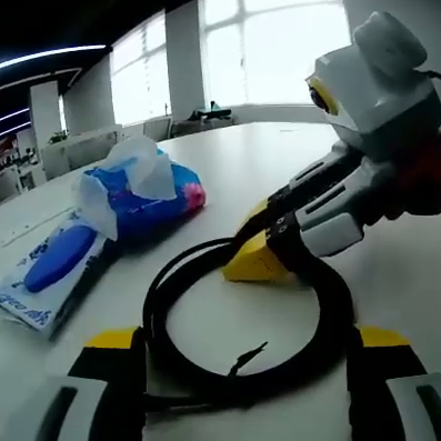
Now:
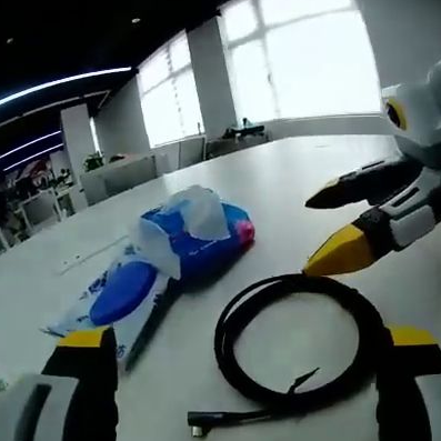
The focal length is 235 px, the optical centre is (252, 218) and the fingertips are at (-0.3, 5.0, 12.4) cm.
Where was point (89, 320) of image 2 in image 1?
[23, 286]
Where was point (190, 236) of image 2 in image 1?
[132, 194]
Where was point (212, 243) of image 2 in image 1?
[156, 203]
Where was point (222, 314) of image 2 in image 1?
[157, 278]
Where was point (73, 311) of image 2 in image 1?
[10, 277]
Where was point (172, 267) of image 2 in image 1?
[109, 226]
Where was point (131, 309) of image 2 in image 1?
[65, 273]
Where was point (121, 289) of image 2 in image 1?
[59, 253]
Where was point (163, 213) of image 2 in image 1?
[107, 170]
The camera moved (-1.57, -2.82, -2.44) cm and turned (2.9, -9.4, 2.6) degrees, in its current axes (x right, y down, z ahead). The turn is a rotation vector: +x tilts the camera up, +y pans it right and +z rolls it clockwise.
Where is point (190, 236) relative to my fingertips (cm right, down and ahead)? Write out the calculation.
Same point in image 1: (132, 194)
Lens distortion: too large to triangulate
Depth by eye ≈ 24.4 cm
Right of the camera ≈ -6.6 cm
Down from the camera ≈ 1.9 cm
From the fingertips = (right, down, depth) - fingertips = (-6.6, 1.9, 24.4) - (-0.3, 5.0, 12.4) = (-6.3, -3.1, 12.0) cm
Would the fingertips close on that exact spot? no
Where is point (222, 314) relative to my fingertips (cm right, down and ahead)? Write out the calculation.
Same point in image 1: (157, 278)
Lens distortion: too large to triangulate
Depth by eye ≈ 18.7 cm
Right of the camera ≈ -2.6 cm
Down from the camera ≈ 8.2 cm
From the fingertips = (right, down, depth) - fingertips = (-2.6, 8.2, 18.7) - (-0.3, 5.0, 12.4) = (-2.3, 3.2, 6.3) cm
Would the fingertips close on that exact spot? no
